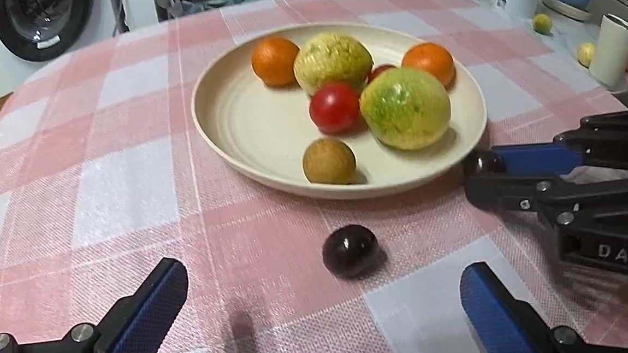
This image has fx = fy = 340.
If your eyes travel down the frame, which of the dark round fruit at pixel <351, 251> or the orange at pixel <275, 56> is the final one they meet?
=> the dark round fruit
If the dark round fruit at pixel <351, 251> were perfectly sharp in this shot, would any blur on the orange at pixel <275, 56> come from it being behind the focus or in front of the focus?
=> behind the focus
Using screen coordinates where y increases downward, is the dy needed to move a cursor from the dark round fruit at pixel <351, 251> to the orange at pixel <275, 56> negative or positive?
=> negative
